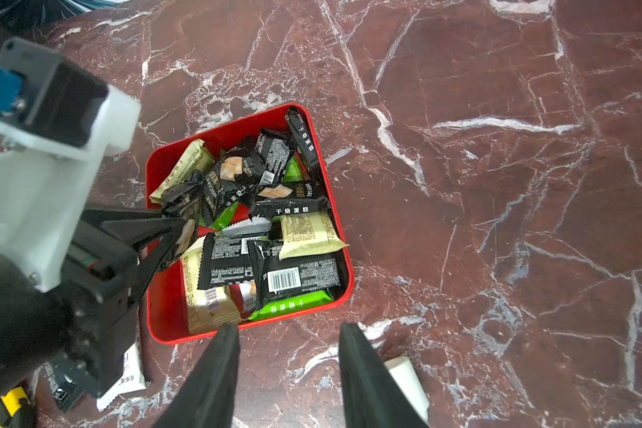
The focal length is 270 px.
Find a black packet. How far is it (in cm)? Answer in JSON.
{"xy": [305, 200], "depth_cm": 24.4}
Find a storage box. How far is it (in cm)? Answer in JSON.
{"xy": [167, 310], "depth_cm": 27.4}
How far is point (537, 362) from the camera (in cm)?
22.1
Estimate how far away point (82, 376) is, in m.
0.138
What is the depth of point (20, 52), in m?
0.109
